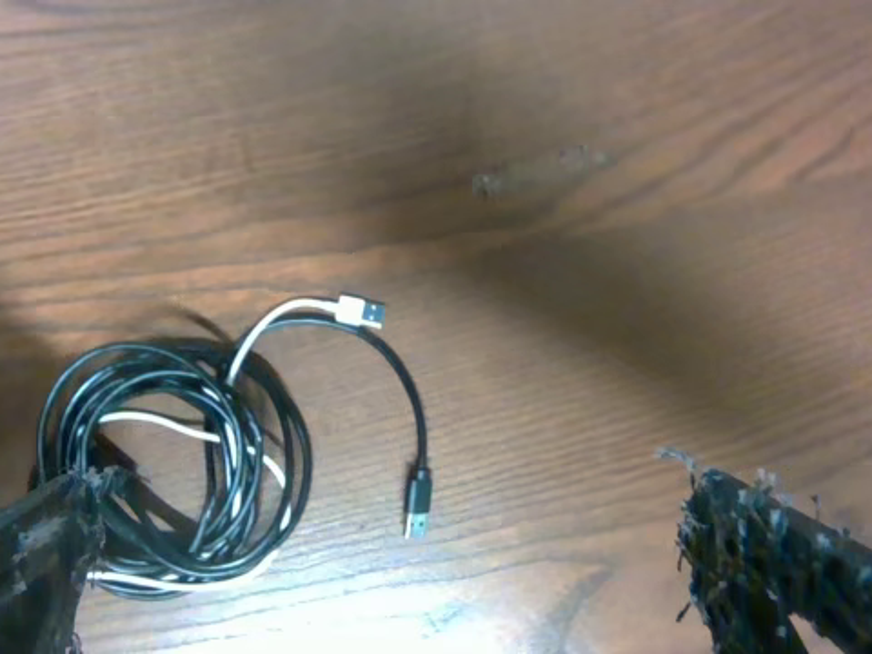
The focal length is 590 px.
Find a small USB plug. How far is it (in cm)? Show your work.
Position in the image: (418, 498)
Opposite edges: (415, 537), (422, 467)
Size in pixels = sqrt((422 - 415)**2 + (537 - 467)**2) = 70 px
True size ~ 3.7 cm
Distance = focal length * true size / size in pixels = 590 * 3.7 / 70 = 31.2 cm
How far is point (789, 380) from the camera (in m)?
0.326
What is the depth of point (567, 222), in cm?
34.4
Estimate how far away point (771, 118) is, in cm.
35.6
